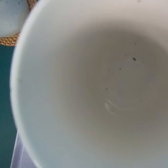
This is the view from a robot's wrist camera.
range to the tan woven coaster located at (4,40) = 0.333 meters
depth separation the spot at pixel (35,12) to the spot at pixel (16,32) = 0.248 meters
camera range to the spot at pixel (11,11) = 0.266 meters
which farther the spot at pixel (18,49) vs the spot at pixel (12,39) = The spot at pixel (12,39)
